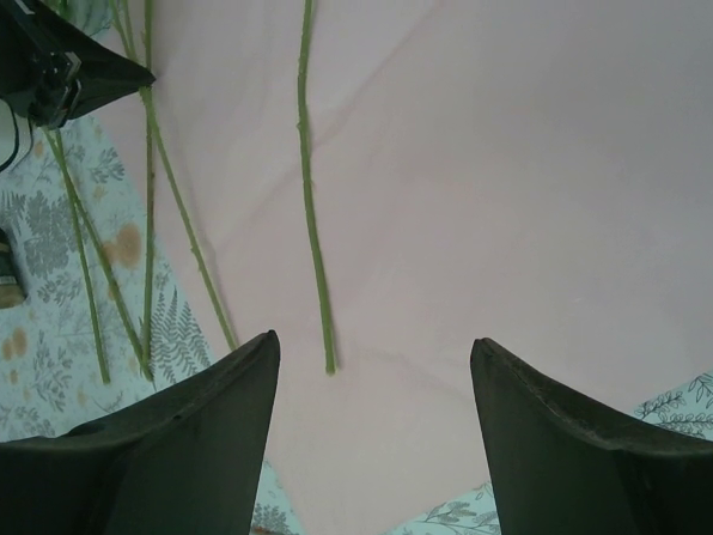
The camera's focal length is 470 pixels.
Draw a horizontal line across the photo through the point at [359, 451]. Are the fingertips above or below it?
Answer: above
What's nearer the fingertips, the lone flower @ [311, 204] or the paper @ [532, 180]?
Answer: the paper
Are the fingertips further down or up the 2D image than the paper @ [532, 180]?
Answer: down
